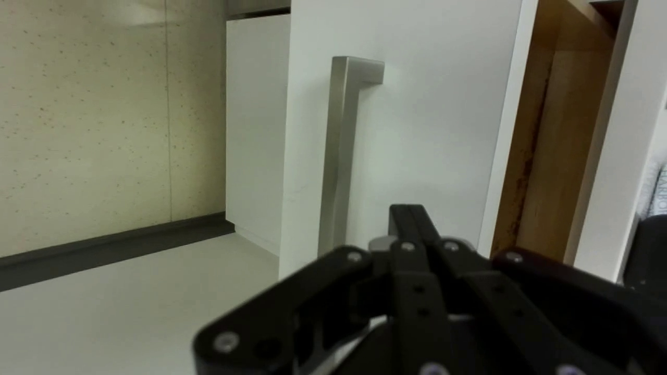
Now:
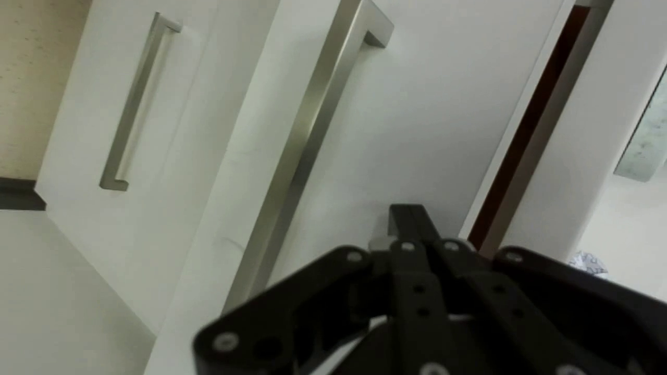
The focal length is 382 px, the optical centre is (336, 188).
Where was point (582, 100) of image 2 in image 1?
[632, 80]
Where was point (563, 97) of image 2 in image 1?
[618, 78]
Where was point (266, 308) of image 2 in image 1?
on the gripper
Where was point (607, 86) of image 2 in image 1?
[647, 67]
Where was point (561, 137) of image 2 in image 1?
[623, 107]
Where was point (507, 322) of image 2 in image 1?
on the gripper
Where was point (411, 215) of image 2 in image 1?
on the gripper
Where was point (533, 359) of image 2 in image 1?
on the gripper
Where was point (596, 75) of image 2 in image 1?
[638, 61]
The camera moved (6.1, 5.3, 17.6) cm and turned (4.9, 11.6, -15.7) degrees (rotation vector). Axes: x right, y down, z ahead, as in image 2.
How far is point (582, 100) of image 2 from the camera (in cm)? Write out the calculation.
In image 1: (632, 80)
Lens distortion: small
Corrected for the turn = (632, 80) rotated by (-4.9, -11.6, 15.7) degrees = (533, 188)
Parallax in y = 188 - 100 = 88 px
Pixels from centre = 188 - 188 = 0 px
Depth = (focal length * move down - pixels from centre * move ahead) / parallax = (382 * 5.3 - 0 * 17.6) / 88 = (2024.6 - 0) / 88 = 2024.6 / 88 = 23.0 cm
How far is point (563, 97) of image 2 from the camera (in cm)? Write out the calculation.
In image 1: (618, 78)
Lens distortion: small
Corrected for the turn = (618, 78) rotated by (-4.9, -11.6, 15.7) degrees = (523, 183)
Parallax in y = 183 - 97 = 86 px
Pixels from centre = 183 - 188 = -5 px
Depth = (focal length * move down - pixels from centre * move ahead) / parallax = (382 * 5.3 - (-5) * 17.6) / 86 = (2024.6 - (-88)) / 86 = 2112.6 / 86 = 24.6 cm
